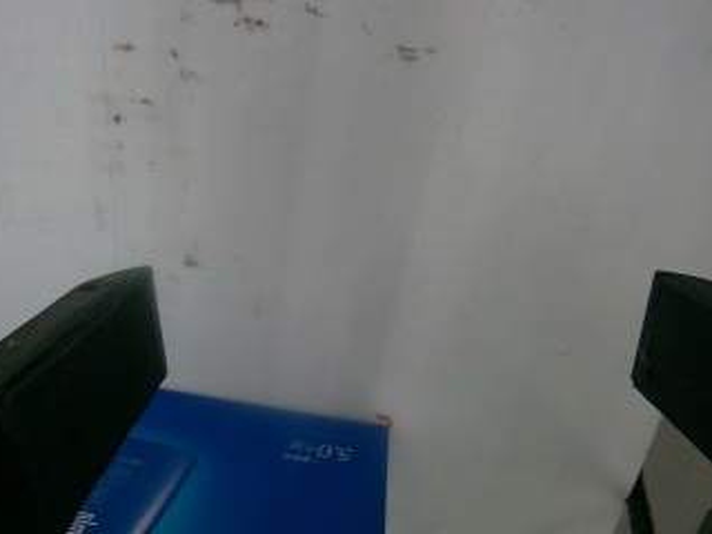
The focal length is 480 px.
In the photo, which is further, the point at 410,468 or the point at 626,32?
the point at 410,468

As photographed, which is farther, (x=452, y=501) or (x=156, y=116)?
(x=452, y=501)

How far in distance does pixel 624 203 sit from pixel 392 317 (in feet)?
0.39

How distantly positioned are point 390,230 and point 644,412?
0.17 meters

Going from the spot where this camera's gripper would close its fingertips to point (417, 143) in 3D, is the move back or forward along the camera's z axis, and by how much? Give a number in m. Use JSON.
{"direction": "forward", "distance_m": 0.103}

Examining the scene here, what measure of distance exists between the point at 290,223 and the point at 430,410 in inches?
4.92

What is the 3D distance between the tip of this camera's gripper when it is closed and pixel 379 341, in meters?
0.14

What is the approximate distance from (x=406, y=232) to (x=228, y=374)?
0.12m

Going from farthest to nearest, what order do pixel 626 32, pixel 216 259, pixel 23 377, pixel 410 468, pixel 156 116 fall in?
pixel 410 468, pixel 216 259, pixel 156 116, pixel 626 32, pixel 23 377

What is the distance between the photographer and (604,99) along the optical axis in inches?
8.04

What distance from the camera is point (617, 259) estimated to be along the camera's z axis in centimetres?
22.6

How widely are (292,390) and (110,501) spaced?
0.10 m

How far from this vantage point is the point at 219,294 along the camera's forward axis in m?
0.25

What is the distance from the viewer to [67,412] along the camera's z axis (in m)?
0.07

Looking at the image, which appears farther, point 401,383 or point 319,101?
point 401,383

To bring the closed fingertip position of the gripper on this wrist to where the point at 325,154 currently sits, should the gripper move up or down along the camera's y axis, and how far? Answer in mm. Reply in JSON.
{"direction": "up", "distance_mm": 58}

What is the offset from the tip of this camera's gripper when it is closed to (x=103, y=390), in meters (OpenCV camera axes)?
(-0.048, 0.013, -0.039)

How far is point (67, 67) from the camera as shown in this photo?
21.6 centimetres

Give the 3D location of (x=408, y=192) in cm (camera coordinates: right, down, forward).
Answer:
(2.4, -3.4, 22.3)

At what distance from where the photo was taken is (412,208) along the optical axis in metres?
0.23

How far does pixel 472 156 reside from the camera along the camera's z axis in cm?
21.6

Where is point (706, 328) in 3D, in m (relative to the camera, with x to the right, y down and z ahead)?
(0.055, 0.010, 0.076)

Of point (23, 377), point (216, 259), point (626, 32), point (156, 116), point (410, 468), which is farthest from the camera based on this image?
point (410, 468)

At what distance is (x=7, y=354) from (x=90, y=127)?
0.20m

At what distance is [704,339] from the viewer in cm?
7.7

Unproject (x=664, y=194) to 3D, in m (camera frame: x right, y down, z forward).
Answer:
(0.137, -0.032, 0.215)

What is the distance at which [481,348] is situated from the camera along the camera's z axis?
246 millimetres
